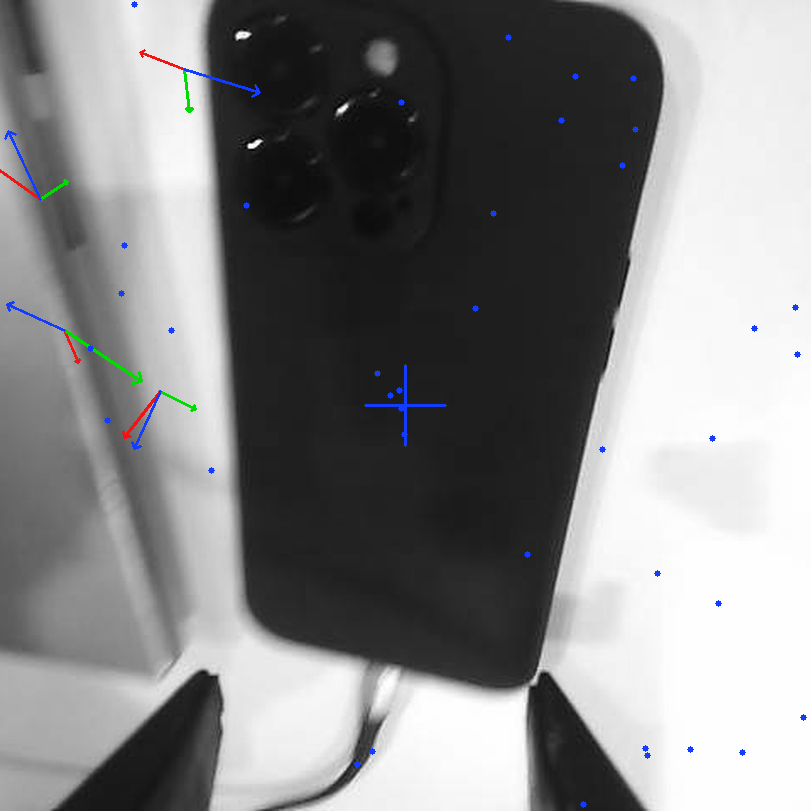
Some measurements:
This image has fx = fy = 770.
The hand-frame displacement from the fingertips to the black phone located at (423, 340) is 0 inches to the right, 0 inches up and 3 inches forward.
